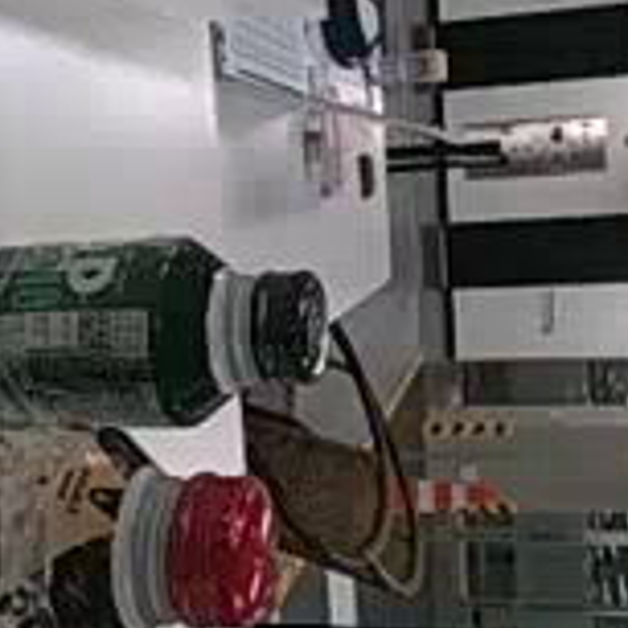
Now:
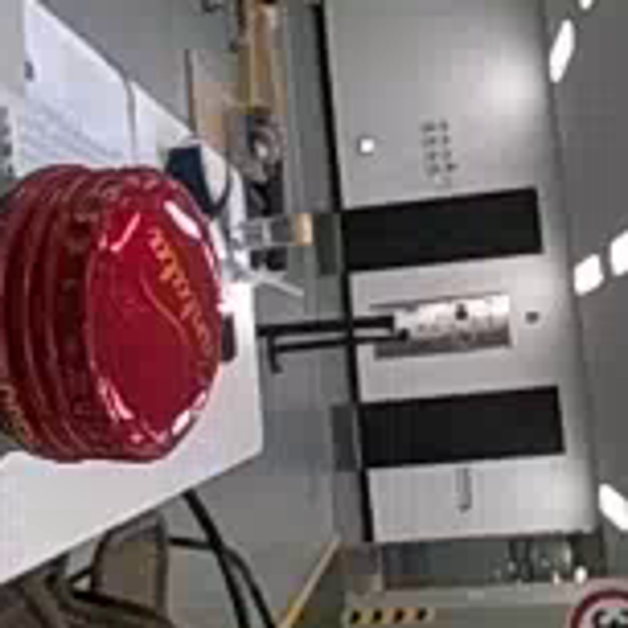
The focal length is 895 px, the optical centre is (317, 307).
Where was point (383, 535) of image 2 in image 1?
[465, 353]
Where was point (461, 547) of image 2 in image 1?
[541, 368]
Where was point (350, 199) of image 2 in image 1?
[448, 11]
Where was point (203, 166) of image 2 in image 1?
[358, 13]
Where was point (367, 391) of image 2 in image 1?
[455, 213]
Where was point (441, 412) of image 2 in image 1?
[529, 236]
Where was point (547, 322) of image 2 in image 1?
out of view
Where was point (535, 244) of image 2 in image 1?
out of view
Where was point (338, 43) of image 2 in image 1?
out of view
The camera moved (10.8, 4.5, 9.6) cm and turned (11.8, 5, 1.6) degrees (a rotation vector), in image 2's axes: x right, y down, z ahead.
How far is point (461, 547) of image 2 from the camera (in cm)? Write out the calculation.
Same point in image 1: (541, 368)
Lens distortion: small
With the camera's turn undone = (541, 368) rotated by (-11.8, -5, -1.6) degrees = (470, 550)
Disparity in x = 470 - 461 = 9 px, too small to triangulate
Estimated depth ≈ 1011.9 cm
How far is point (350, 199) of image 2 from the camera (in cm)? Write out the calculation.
Same point in image 1: (448, 11)
Lens distortion: small
With the camera's turn undone = (448, 11) rotated by (-11.8, -5, -1.6) degrees = (359, 204)
Disparity in x = 359 - 350 = 9 px, too small to triangulate
Estimated depth ≈ 1019.9 cm
